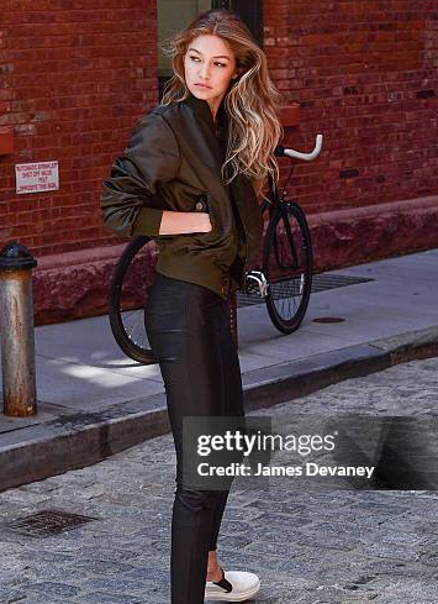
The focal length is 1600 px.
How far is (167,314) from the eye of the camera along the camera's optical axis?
4988 millimetres

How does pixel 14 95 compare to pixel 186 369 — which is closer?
pixel 186 369

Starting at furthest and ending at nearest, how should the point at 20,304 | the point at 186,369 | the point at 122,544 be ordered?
the point at 20,304 > the point at 122,544 > the point at 186,369

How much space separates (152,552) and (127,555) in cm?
10

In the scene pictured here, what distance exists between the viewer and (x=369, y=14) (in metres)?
13.6

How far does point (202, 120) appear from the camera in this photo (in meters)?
4.97

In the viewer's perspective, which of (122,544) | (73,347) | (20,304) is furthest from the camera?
(73,347)

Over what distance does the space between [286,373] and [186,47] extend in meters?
4.33

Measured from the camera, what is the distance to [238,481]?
746 cm

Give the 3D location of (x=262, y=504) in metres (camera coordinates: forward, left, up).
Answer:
(7.08, -0.19, -0.90)

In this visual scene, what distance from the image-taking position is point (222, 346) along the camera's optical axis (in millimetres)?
5073

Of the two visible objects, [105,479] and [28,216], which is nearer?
[105,479]

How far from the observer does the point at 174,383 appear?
4.98 metres

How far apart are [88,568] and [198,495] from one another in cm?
135

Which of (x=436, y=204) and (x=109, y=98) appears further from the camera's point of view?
(x=436, y=204)

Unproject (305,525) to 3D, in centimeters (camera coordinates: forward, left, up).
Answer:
(676, -37, -94)

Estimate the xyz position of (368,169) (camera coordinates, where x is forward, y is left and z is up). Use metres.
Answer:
(13.67, -1.27, 1.13)

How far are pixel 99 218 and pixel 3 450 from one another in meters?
4.12

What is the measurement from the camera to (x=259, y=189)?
16.9 ft

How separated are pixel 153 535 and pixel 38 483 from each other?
1059mm

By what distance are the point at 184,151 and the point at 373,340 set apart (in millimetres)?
5374

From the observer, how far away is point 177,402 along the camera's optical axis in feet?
16.4

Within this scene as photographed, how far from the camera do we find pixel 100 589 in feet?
19.5
